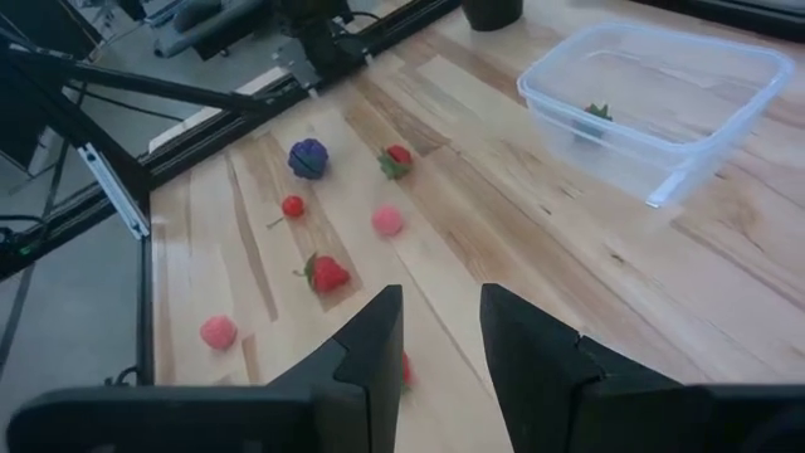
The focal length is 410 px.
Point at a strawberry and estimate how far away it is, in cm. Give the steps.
Pixel: (328, 276)
Edge pixels: (309, 259), (337, 288)
Apparent size = sqrt((337 - 309)^2 + (288 - 259)^2) = 40 px
Actual size: about 3.9 cm
Depth = focal length * actual size / apparent size = 410 * 3.9 / 40 = 40.0 cm
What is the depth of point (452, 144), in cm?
48.5
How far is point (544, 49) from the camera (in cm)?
54.0
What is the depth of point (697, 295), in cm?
29.3
